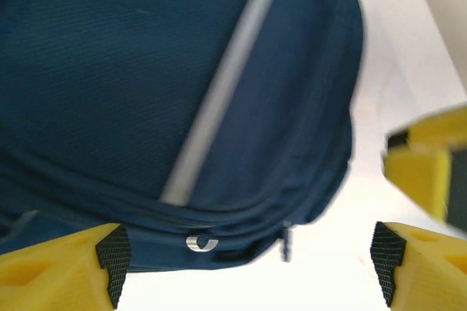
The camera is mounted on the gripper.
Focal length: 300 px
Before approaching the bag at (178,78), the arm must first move 37 mm left and 27 mm up.
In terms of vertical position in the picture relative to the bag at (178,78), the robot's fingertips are further down.
